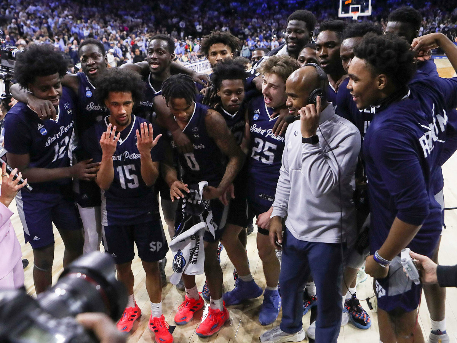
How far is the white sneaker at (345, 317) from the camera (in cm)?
289.3
